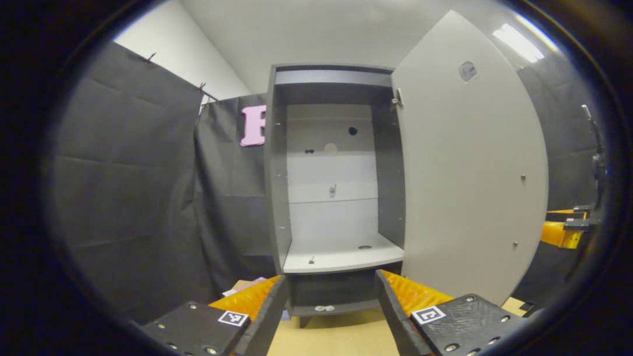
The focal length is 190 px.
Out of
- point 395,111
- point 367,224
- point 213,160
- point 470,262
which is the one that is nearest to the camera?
point 470,262

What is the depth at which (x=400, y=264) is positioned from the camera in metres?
0.50

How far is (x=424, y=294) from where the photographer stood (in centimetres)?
8.1

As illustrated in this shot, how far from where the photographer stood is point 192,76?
1.31 meters

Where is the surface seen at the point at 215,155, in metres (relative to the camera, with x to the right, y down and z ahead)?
(-0.670, -0.166, 1.099)

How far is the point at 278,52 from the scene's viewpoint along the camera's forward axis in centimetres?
192.9

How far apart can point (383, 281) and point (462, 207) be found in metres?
0.28

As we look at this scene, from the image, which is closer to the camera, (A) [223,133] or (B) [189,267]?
(B) [189,267]

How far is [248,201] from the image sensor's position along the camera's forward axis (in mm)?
1073

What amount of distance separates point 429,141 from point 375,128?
0.39 metres

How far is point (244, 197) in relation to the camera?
3.534 feet

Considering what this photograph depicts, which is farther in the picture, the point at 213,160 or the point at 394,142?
the point at 213,160

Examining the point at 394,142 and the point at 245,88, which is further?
the point at 245,88

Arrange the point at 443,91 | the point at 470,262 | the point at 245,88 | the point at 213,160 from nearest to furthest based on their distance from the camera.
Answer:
the point at 470,262, the point at 443,91, the point at 213,160, the point at 245,88

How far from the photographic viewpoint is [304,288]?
628mm

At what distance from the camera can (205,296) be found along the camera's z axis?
82.9 cm

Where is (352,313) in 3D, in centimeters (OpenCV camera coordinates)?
(14.3, 65.9, 58.7)

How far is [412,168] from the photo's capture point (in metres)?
0.46

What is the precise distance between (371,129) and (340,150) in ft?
0.61

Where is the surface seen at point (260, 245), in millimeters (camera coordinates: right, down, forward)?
(-345, 472, 1042)

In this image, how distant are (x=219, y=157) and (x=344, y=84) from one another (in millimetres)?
952

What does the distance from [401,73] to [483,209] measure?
47.7cm

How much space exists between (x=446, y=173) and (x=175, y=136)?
133.0cm
